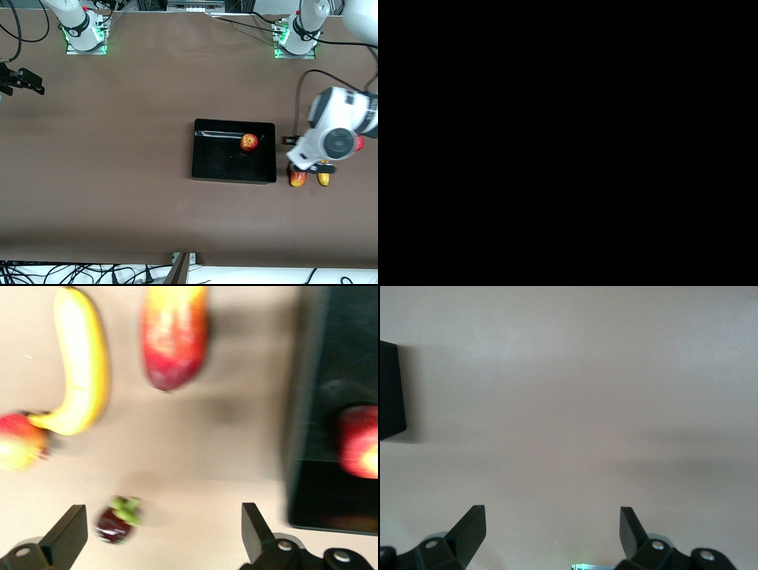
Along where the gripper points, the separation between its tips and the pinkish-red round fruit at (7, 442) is 6.5 inches.
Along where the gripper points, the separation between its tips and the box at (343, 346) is 4.4 inches.
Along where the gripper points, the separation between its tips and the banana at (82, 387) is 5.7 inches.
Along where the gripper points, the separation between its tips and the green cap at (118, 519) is 8.5 inches.
